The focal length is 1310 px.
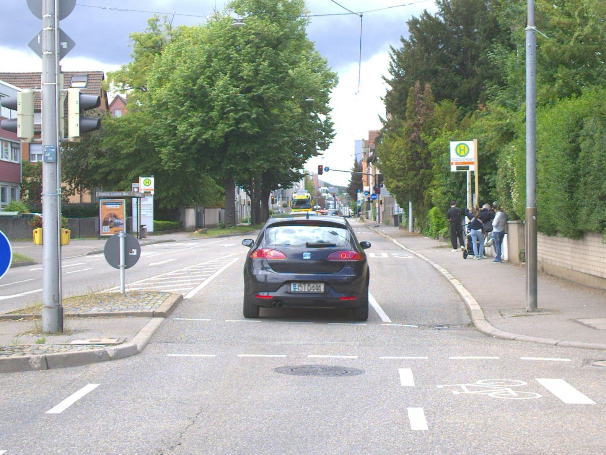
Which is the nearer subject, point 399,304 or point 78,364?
point 78,364

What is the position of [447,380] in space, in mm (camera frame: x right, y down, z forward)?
(1321, 1383, 11991)

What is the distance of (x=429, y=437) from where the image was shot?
353 inches

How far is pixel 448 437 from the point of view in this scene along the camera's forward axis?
8986 millimetres

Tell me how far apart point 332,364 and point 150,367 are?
5.97 ft

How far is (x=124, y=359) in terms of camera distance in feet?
42.4

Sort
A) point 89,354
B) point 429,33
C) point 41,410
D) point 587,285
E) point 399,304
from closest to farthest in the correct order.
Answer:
point 41,410, point 89,354, point 399,304, point 587,285, point 429,33

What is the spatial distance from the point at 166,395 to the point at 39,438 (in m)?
2.11

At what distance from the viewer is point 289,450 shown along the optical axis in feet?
27.4

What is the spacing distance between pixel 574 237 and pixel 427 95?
42180 mm

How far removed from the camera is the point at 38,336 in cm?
1550

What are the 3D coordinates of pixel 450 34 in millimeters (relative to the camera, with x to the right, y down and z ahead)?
(8474, -11015, 75335)

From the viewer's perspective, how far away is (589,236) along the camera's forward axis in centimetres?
2346

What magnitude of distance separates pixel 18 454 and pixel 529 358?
6.85 metres

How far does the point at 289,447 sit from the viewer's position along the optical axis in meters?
8.55

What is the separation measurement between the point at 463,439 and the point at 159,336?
6986 mm

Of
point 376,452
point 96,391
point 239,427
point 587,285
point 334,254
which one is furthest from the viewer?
point 587,285

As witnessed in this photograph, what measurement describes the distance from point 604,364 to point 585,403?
2902 millimetres

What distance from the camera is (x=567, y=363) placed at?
13294 mm

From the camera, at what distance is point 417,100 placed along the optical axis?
75.8 metres

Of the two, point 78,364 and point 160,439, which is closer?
point 160,439

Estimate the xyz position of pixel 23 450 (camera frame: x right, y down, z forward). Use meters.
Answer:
(-1.81, 1.43, 8.48)

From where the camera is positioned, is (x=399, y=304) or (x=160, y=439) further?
(x=399, y=304)
